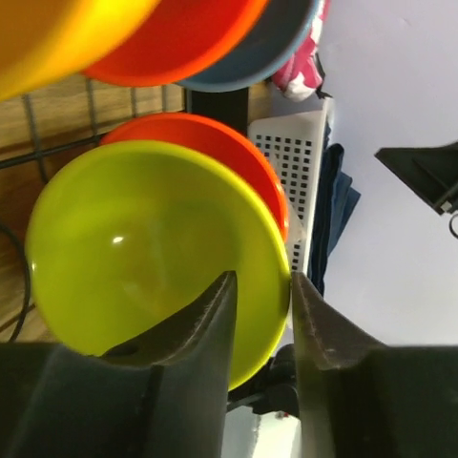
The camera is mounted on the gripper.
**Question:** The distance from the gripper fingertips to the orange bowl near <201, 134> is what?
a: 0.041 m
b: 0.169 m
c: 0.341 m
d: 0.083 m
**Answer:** d

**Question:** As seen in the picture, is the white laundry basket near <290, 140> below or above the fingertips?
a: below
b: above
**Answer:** b

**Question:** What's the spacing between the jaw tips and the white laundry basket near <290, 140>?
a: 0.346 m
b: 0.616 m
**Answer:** a

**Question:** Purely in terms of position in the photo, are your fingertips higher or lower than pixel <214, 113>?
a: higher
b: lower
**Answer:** b

